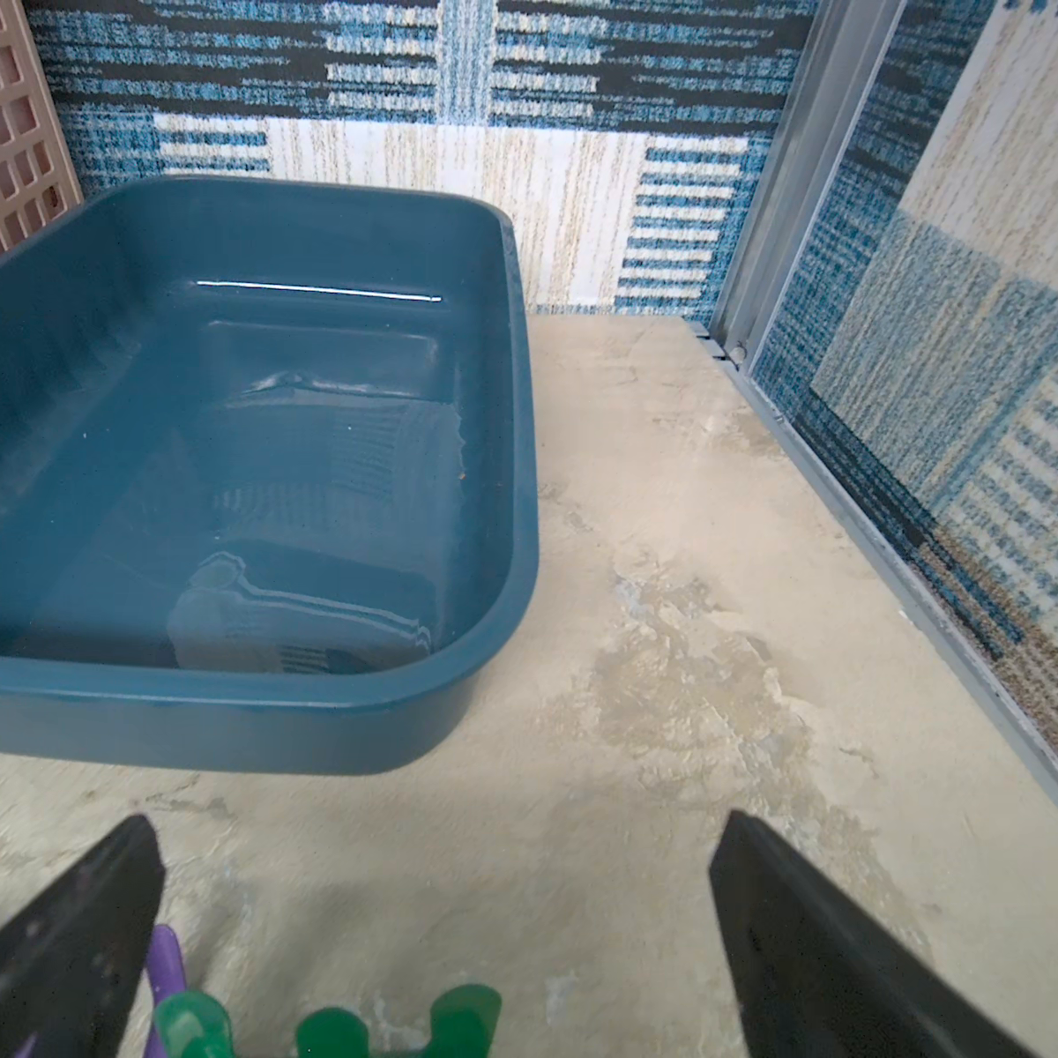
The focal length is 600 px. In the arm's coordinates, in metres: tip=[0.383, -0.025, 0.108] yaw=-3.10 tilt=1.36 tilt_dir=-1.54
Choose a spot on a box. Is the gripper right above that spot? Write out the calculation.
Box: pixel (65, 682)
Going straight down, the gripper lands at: (426, 1032)
Gap right in the picture ≈ -0.085 m
Gap up in the picture ≈ 0.041 m
Picture right, in the arm's axes = (cos(yaw), sin(yaw)) = (cos(-3.10), sin(-3.10)) = (-0.999, -0.042)
Picture up, in the arm's axes = (-sin(yaw), cos(yaw)) = (0.042, -0.999)
Move = gap right × picture right + gap up × picture up = -0.085 × (-0.999, -0.042) + 0.041 × (0.042, -0.999) = (0.087, -0.037) m
Goal = tip + move = (0.383, -0.025) + (0.087, -0.037) = (0.470, -0.062) m
Length of the move = √(0.087² + (-0.037)²) = 0.095 m
Lined up (within 0.02 m)? 0.095 ≥ 0.02, so no
